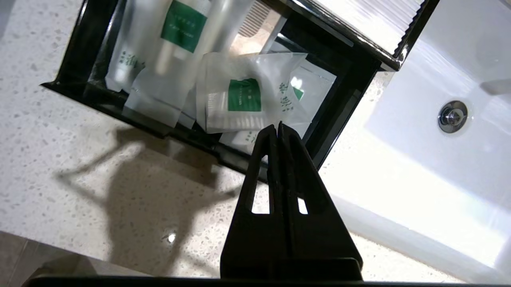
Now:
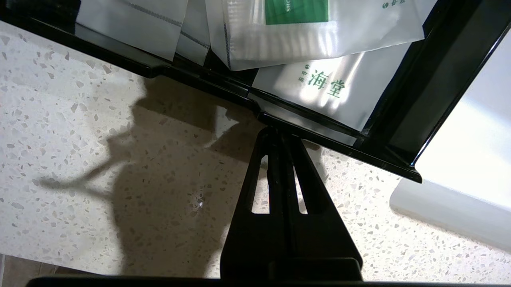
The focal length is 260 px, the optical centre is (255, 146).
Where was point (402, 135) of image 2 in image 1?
[313, 161]
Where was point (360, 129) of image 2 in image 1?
hidden
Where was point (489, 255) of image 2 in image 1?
[390, 256]
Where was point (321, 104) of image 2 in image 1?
hidden
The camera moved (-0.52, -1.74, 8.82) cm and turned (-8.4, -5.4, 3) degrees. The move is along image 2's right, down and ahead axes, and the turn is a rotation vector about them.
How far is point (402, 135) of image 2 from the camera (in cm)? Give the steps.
In image 1: (313, 161)
Lens distortion: small
Corrected for the turn = (313, 161) rotated by (8.4, 5.4, -3) degrees = (339, 119)
Shift in x = 339 - 402 = -63 px
Pixels from centre = 339 - 255 = 84 px
Depth = (focal length * move right - pixels from centre * move ahead) / shift = (260 * (-0.52) - 84 * 8.82) / (-63) = (-135.2 - 740.88) / (-63) = -876.08 / (-63) = 13.9 cm
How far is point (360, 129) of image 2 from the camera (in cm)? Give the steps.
In image 1: hidden, so can't triangulate
Estimated depth ≈ 15.5 cm
